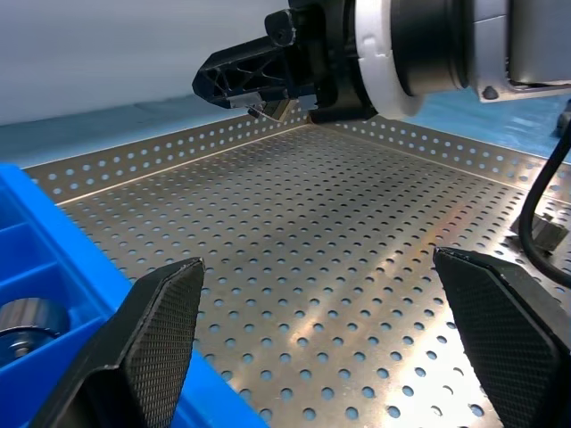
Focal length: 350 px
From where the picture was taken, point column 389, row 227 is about 309 millimeters away.
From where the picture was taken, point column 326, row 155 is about 440 millimeters away.
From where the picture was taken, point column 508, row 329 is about 70 millimeters away.
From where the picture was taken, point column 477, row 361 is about 83 millimeters away.
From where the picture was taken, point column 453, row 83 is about 121 millimeters away.
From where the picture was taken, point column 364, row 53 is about 118 millimeters away.
